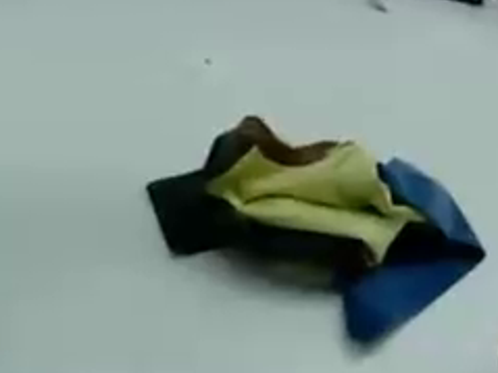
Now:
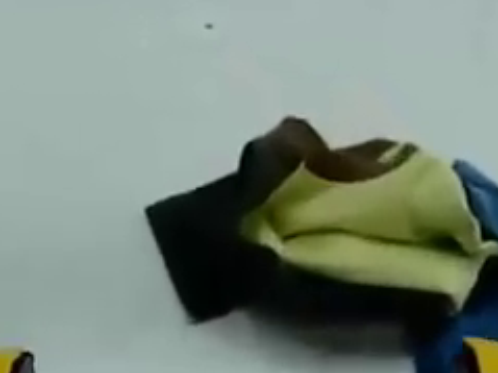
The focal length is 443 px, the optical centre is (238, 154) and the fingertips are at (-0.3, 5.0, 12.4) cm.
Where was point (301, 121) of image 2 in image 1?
[256, 119]
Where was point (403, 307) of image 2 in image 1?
[333, 254]
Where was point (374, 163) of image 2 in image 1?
[317, 155]
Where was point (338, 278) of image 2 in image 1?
[281, 225]
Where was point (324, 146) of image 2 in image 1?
[274, 137]
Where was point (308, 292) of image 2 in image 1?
[260, 237]
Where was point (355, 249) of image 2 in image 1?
[295, 207]
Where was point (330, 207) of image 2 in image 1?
[278, 180]
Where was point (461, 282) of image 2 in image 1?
[379, 236]
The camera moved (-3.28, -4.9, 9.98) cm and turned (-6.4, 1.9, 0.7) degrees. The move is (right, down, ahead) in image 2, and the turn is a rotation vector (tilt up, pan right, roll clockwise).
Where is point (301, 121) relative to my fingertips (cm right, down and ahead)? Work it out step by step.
In image 1: (256, 119)
Lens distortion: small
With the camera's turn undone = (256, 119) rotated by (6.4, -1.9, -0.7) degrees = (241, 68)
Shift in x = 241 - 301 = -60 px
Pixels from centre = 241 - 238 = 3 px
Depth = (focal length × move right - pixels from centre × move ahead) / shift = (443 × (-3.28) - 3 × 9.98) / (-60) = (-1453.04 - 29.94) / (-60) = -1482.98 / (-60) = 24.7 cm
Right of the camera = (x - centre x) × depth / focal length = (301 - 238) × 24.7 / 443 = 3.5 cm
Down from the camera = (y - centre y) × depth / focal length = (121 - 154) × 24.7 / 443 = -1.8 cm
From the fingertips = (right, down, depth) - fingertips = (3.5, -1.8, 24.7) - (-0.3, 5.0, 12.4) = (3.8, -6.8, 12.3) cm
Between the fingers? no
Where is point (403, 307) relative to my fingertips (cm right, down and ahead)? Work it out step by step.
In image 1: (333, 254)
Lens distortion: too large to triangulate
Depth by eye ≈ 23.2 cm
Right of the camera ≈ 9.5 cm
Down from the camera ≈ 8.8 cm
From the fingertips = (right, down, depth) - fingertips = (9.5, 8.8, 23.2) - (-0.3, 5.0, 12.4) = (9.8, 3.8, 10.8) cm
Between the fingers? no
